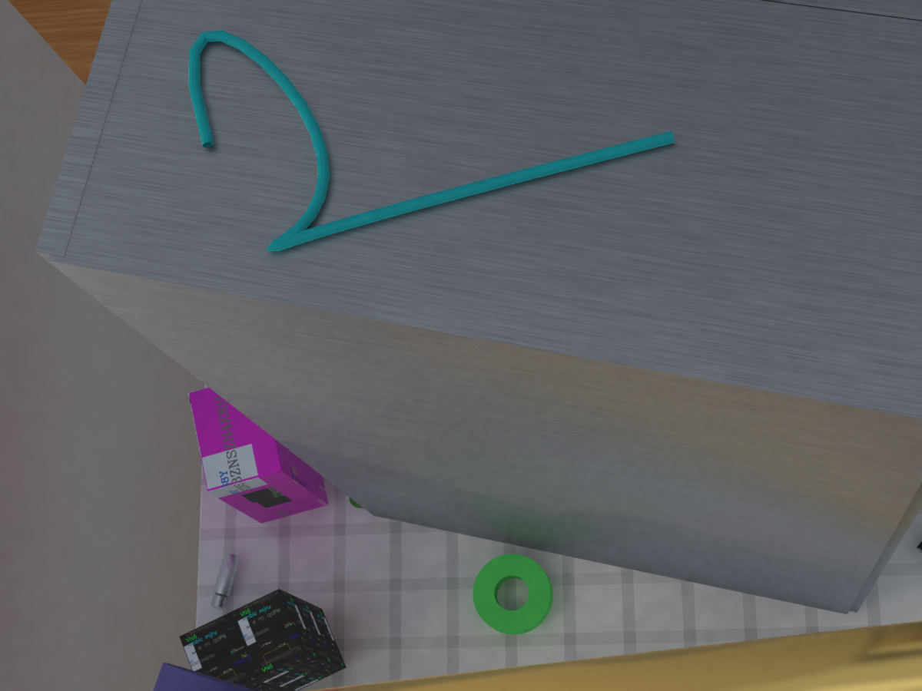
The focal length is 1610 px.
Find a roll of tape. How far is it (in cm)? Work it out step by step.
Location: (492, 585)
Edge pixels: (484, 566), (541, 623)
Span in the image = √((541 - 484)² + (623 - 566)²) = 81 px
Physical span ≈ 7.4 cm
Depth = focal length × physical span / span in the image = 1610 × 7.4 / 81 = 147.1 cm
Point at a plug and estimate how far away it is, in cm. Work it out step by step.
Location: (224, 580)
Edge pixels: (216, 608), (232, 554)
Span in the image = √((232 - 216)² + (608 - 554)²) = 56 px
Physical span ≈ 5.2 cm
Depth = focal length × physical span / span in the image = 1610 × 5.2 / 56 = 149.5 cm
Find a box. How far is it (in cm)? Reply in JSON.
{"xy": [266, 645], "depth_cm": 135.9}
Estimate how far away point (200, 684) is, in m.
1.08
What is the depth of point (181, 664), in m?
2.06
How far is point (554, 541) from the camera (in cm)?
141.1
